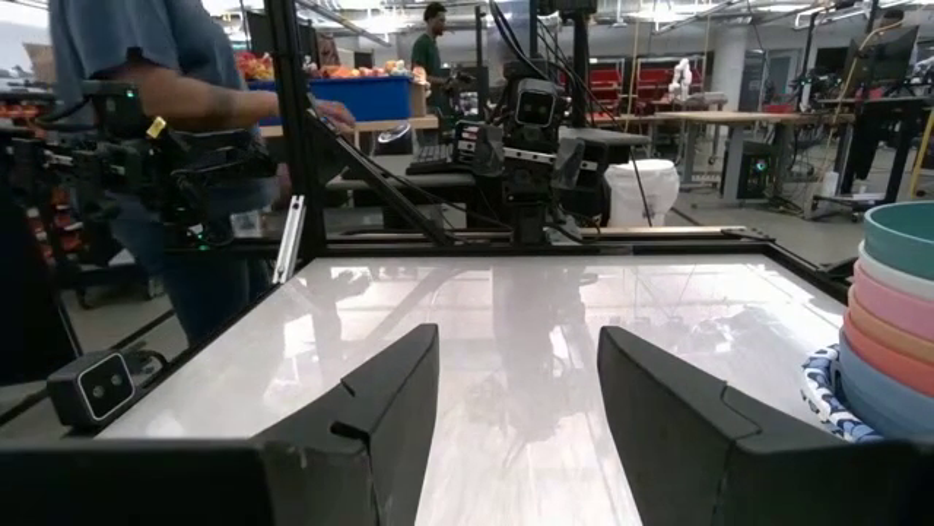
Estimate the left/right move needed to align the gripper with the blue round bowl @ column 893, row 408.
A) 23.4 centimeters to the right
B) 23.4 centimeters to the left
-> A
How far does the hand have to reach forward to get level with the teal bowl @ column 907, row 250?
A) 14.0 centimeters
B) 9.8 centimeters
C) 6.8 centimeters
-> A
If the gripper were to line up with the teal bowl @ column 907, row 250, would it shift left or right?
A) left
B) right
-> B
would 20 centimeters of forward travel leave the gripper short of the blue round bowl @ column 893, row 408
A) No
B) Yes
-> A
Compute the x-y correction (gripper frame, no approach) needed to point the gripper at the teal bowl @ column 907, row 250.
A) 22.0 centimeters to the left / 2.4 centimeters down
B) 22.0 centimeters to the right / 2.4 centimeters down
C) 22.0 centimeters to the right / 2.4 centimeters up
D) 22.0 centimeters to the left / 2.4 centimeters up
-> B
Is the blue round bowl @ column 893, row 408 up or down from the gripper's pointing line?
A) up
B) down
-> B
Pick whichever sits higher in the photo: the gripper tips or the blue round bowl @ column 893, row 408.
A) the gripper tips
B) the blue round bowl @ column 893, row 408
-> A
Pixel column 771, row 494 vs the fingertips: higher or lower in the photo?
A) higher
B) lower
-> B
